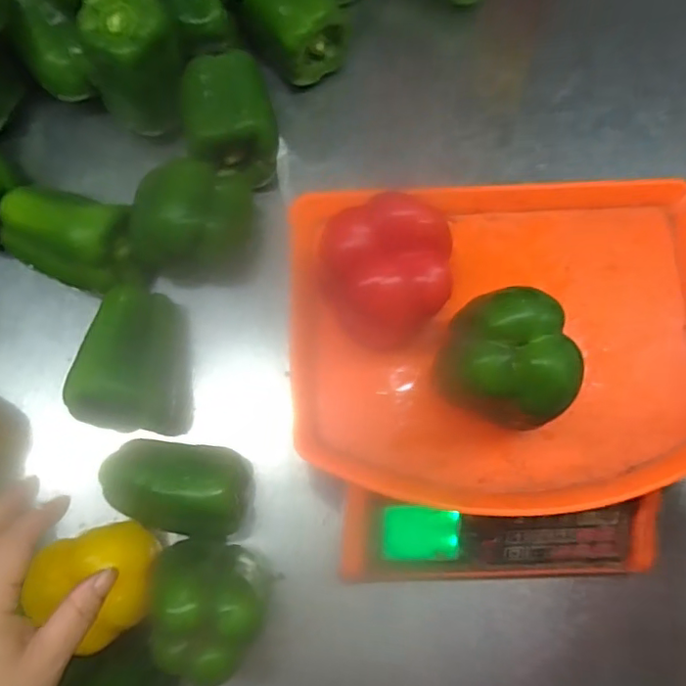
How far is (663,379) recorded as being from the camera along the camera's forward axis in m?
0.392

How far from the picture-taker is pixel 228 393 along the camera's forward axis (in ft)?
1.804

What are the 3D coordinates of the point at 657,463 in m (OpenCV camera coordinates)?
(0.200, 0.077, 0.373)

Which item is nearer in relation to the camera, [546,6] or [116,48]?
[116,48]

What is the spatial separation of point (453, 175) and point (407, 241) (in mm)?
264

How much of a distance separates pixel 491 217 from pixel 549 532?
25.2cm

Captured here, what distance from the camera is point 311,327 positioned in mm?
376

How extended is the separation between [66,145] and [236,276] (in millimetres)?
224

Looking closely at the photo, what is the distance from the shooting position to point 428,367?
1.246 ft

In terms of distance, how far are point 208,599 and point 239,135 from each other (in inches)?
13.42

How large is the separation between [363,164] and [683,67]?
330mm

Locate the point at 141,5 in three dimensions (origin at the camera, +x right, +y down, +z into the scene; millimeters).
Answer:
(-158, -264, 442)

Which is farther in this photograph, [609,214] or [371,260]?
[609,214]

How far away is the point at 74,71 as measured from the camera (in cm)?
49.7

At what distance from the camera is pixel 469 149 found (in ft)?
1.842

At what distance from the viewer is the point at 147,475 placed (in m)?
0.402

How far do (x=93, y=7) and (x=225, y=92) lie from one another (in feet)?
0.380

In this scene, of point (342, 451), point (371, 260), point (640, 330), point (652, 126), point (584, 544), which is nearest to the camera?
point (371, 260)

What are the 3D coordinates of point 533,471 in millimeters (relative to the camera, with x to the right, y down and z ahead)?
(121, 82, 368)

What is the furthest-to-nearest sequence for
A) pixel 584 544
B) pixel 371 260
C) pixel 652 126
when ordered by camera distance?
1. pixel 652 126
2. pixel 584 544
3. pixel 371 260

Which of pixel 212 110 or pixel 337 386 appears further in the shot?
pixel 212 110

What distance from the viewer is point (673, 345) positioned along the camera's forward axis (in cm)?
40.0

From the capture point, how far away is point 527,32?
586 millimetres
